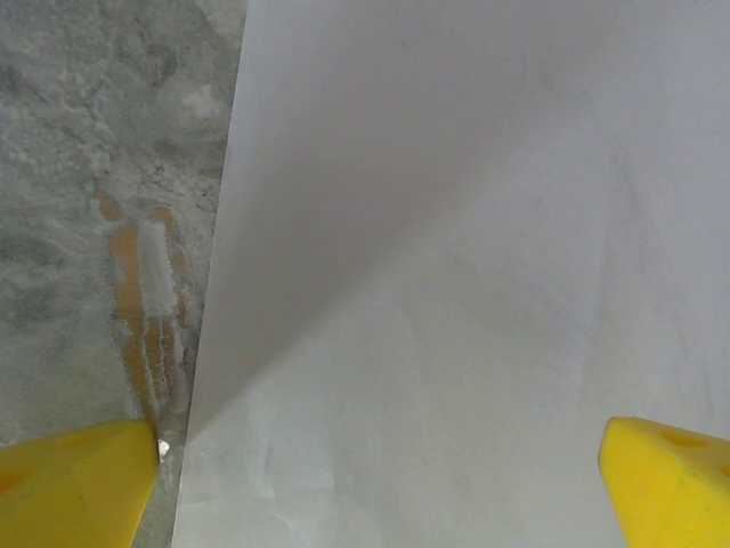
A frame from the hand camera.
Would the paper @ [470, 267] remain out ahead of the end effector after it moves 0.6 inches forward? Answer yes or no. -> Yes.
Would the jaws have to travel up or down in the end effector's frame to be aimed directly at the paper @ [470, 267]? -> Shift up.
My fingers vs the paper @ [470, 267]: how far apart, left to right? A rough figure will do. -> 2 centimeters right, approximately.
